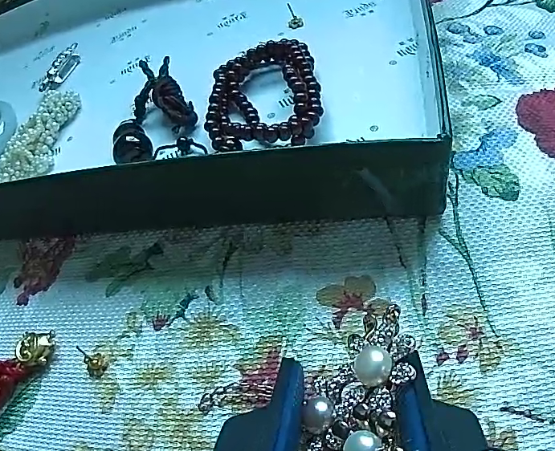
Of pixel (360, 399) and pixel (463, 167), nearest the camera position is pixel (360, 399).
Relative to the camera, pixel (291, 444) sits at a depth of 8.9 centimetres.
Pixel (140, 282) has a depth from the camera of 16.6 centimetres.
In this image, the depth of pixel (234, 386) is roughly 13.6 centimetres.
